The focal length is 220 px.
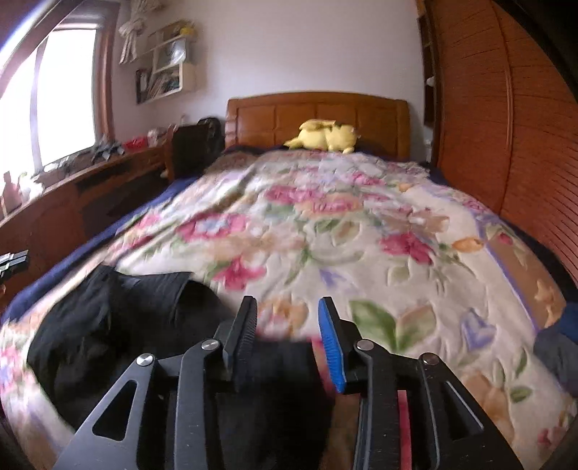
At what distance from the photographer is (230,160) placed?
1464mm

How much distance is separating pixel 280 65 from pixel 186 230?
168.3 cm

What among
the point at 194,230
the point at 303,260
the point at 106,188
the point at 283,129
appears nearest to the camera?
the point at 303,260

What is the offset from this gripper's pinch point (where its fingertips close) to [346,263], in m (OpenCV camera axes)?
(0.100, -0.003, 0.244)

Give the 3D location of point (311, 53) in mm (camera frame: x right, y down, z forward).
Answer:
(214, -1520, 1374)

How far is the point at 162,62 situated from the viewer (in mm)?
1416

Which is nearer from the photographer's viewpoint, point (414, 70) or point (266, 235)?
point (266, 235)

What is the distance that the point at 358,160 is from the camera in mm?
1269

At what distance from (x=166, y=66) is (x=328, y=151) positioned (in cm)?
169.0

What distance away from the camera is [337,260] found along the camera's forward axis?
0.387 m

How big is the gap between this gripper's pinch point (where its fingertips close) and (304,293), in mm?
191

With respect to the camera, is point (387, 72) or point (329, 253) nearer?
point (329, 253)

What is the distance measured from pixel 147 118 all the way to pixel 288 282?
2.333 metres

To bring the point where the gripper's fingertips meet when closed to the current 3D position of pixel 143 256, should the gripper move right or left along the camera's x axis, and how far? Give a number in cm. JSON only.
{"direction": "left", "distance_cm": 31.9}

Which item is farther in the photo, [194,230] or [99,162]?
[99,162]

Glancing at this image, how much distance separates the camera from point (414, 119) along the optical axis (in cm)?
143.4

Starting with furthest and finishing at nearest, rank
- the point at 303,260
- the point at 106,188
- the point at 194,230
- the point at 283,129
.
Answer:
the point at 283,129
the point at 106,188
the point at 194,230
the point at 303,260

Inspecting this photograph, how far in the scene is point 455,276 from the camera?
29.9cm

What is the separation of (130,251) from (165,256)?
0.438ft

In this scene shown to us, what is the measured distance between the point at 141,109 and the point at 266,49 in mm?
1290

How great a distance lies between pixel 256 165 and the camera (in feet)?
4.338

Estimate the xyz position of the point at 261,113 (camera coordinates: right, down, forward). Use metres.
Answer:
(-0.187, -1.011, 1.597)

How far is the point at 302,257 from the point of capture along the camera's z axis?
0.407 meters

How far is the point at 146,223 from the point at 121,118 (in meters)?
1.675

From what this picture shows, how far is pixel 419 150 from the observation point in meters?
1.526

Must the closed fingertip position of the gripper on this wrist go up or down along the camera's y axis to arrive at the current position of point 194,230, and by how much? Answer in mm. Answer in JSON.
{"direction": "up", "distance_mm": 70}

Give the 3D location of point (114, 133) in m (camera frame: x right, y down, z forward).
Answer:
(-1.481, -0.953, 1.415)
